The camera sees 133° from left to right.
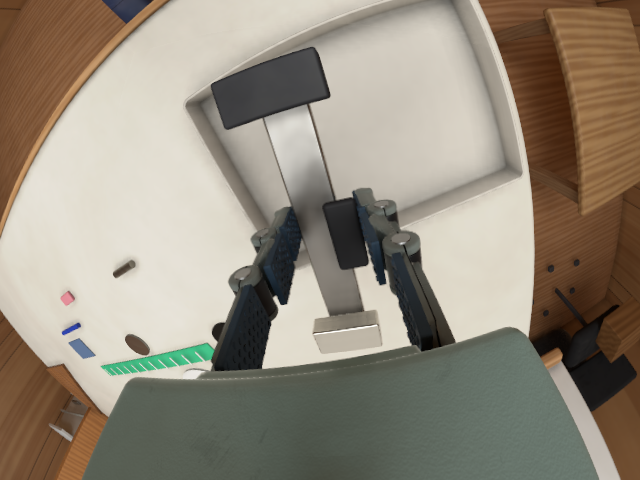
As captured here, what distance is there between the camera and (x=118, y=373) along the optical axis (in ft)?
2.113

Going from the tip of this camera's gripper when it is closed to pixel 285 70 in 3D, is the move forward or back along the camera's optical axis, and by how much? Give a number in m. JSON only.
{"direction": "back", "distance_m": 0.054}

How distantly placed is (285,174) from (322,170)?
0.077ft

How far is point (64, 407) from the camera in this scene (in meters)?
1.441

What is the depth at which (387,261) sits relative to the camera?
0.112m

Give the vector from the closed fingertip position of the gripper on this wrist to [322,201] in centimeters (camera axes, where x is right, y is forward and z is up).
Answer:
(-0.2, 0.6, 1.7)

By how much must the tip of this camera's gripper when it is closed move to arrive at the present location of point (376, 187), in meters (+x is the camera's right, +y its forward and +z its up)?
(0.071, 0.186, 0.062)

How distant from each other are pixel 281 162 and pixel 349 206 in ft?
0.167

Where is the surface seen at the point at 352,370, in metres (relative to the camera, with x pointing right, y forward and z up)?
(0.006, 0.045, -0.023)

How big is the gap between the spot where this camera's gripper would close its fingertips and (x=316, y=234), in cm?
1.9

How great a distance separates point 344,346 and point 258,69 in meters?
0.200

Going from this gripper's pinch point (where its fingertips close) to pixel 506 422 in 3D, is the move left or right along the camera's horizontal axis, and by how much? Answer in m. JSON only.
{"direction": "right", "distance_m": 0.022}

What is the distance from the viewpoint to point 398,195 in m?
0.360

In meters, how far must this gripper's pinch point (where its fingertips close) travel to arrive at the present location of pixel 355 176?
0.200

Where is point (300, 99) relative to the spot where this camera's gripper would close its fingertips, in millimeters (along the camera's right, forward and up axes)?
(-14, -48, 61)

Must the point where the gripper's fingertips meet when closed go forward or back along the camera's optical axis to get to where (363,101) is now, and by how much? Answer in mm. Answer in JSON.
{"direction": "forward", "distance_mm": 134}

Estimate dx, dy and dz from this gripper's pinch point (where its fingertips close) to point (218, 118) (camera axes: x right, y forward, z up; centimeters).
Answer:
(-13.5, 14.6, 14.9)

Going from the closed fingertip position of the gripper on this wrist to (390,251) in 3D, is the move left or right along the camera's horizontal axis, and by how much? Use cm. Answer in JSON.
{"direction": "right", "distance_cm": 2.4}

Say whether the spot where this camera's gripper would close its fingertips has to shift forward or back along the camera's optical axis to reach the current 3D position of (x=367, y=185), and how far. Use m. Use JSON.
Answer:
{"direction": "forward", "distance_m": 0.185}

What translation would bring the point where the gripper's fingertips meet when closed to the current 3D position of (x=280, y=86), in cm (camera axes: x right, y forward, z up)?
(-2.3, -5.0, 6.7)
